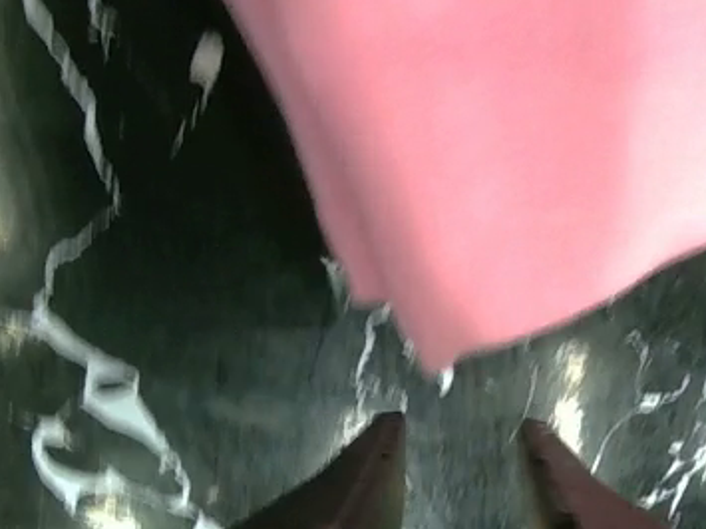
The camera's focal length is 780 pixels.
the pink cloth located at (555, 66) left or right of hand:
right
the pink cloth depth value:
12.1 cm
